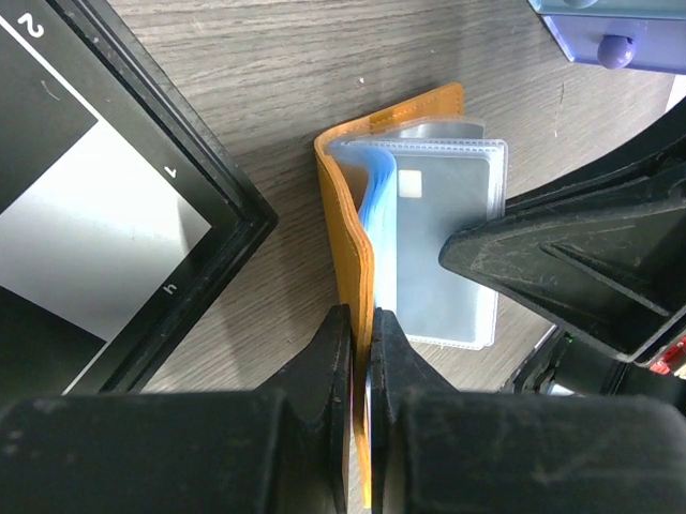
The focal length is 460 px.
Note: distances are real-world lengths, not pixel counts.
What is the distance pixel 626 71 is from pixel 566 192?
325 millimetres

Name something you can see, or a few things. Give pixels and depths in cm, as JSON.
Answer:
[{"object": "chip", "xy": [409, 184], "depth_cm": 16.3}]

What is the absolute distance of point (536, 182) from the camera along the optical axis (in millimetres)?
326

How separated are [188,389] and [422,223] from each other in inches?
3.92

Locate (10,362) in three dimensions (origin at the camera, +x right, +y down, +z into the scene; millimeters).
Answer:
(-66, 21, 95)

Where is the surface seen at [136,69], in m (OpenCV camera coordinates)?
(-0.040, -0.037, 0.093)

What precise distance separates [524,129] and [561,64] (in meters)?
0.054

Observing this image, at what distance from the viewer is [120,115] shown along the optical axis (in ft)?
0.311

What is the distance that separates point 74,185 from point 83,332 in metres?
0.033

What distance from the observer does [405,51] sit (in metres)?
0.180

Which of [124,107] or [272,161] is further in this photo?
[272,161]

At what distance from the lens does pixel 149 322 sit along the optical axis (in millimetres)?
115

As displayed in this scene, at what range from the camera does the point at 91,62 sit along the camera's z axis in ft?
0.289

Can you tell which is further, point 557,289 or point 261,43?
point 557,289

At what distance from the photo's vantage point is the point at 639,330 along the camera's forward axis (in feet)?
0.519

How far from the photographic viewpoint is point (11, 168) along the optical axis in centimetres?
8.5

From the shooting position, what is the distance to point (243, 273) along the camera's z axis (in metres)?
0.159

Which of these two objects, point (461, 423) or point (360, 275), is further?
point (360, 275)
